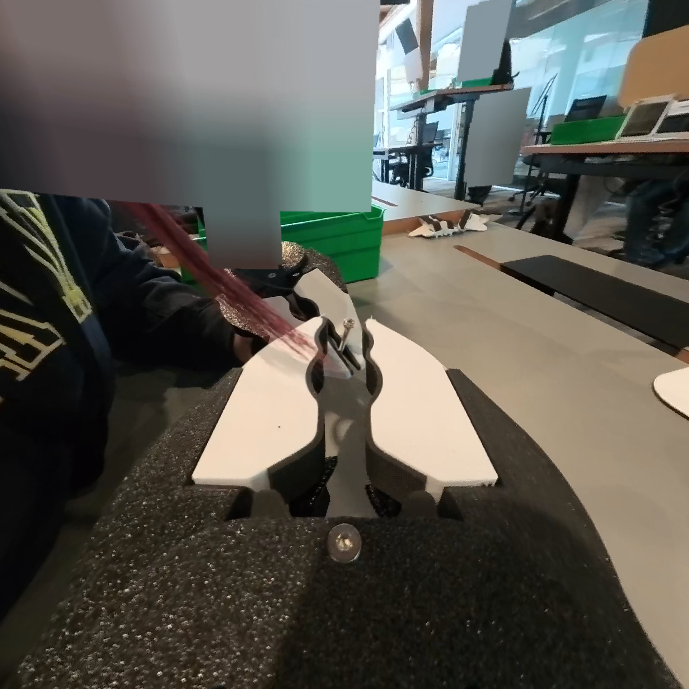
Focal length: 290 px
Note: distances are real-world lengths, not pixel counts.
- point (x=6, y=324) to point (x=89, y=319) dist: 6.9 cm
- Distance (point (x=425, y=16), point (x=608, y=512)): 599.9 cm
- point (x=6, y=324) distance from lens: 16.0 cm
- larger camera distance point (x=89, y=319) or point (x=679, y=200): Point (x=679, y=200)
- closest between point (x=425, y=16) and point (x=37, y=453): Point (x=37, y=453)
